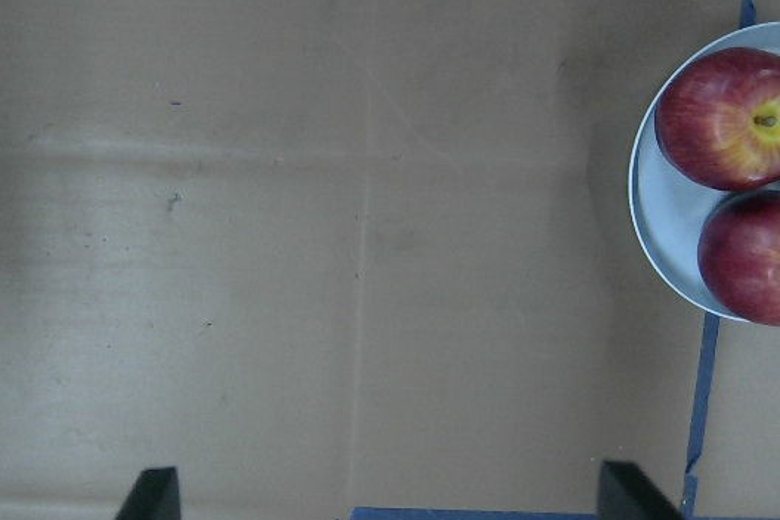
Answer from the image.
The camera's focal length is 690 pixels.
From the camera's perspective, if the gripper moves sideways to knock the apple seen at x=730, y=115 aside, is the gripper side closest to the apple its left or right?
Right
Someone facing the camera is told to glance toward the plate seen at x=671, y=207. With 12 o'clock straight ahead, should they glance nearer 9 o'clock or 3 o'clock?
9 o'clock
